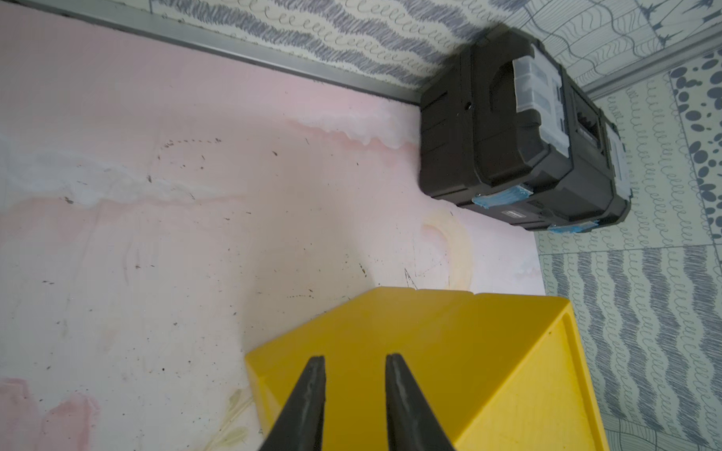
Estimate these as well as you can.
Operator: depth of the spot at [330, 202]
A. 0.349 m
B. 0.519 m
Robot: A
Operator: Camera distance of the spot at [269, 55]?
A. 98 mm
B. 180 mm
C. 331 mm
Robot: C
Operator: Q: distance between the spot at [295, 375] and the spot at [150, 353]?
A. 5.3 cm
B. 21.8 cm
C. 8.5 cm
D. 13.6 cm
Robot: D
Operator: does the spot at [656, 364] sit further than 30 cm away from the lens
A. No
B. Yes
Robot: B
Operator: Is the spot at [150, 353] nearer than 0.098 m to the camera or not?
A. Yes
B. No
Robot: B
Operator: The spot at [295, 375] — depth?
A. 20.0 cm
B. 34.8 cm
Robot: A
